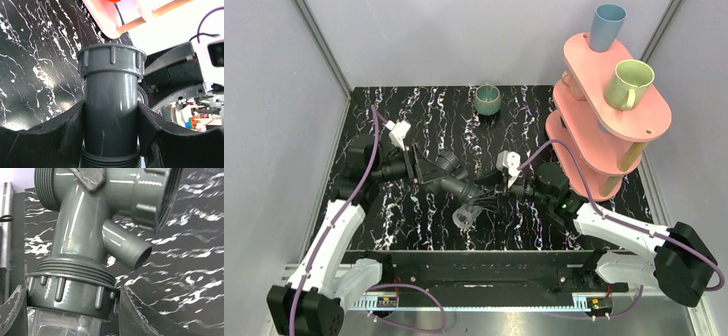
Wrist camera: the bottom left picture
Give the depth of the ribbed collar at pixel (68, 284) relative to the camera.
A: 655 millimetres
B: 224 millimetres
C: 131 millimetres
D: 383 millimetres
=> C
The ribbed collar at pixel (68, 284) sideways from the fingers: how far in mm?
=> left 6 millimetres
